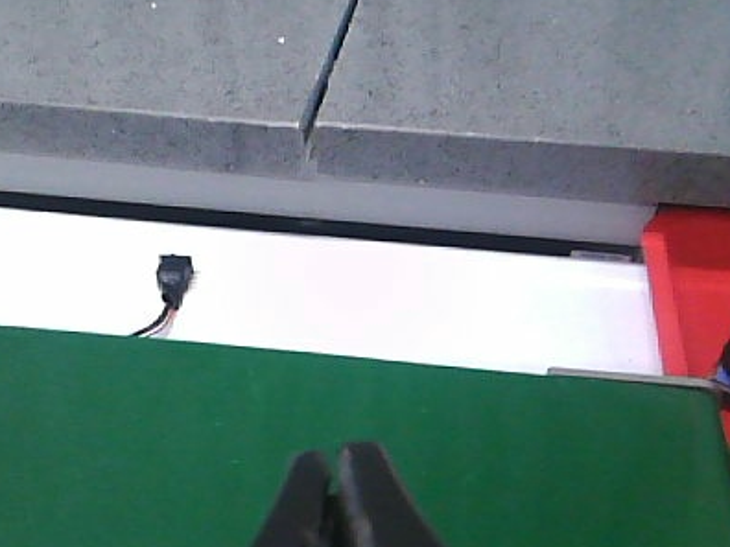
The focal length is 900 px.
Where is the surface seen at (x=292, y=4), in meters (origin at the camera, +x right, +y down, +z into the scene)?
(-0.055, -0.202, 0.678)

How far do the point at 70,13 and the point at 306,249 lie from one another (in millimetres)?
259

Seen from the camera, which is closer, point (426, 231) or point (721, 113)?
point (721, 113)

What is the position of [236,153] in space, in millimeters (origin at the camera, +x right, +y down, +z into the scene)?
(-82, -77, 576)

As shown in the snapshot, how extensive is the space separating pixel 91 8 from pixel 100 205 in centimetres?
15.6

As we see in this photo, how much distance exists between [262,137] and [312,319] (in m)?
0.118

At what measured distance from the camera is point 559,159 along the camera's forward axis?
1.772 ft

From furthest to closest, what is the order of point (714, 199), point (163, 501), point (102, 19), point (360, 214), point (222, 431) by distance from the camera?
point (102, 19)
point (360, 214)
point (714, 199)
point (222, 431)
point (163, 501)

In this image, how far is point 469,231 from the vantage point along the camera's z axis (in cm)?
60.6

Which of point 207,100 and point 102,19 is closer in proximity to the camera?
point 207,100

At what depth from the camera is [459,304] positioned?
569 mm

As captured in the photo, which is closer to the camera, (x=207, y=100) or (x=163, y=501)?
(x=163, y=501)

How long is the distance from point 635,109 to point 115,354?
0.340 meters

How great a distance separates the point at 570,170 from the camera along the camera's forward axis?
0.545 metres

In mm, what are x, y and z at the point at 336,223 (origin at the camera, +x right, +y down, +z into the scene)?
(-20, -34, 619)

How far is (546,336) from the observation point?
0.547 m

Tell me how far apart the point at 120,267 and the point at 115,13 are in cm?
20.4

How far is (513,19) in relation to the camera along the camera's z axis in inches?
25.74

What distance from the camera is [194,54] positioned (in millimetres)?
620

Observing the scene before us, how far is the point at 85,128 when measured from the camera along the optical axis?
1.912ft

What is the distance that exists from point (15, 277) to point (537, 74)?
36.7 centimetres

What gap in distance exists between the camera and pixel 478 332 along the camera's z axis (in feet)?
1.801

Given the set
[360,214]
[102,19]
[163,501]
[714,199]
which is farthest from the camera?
[102,19]
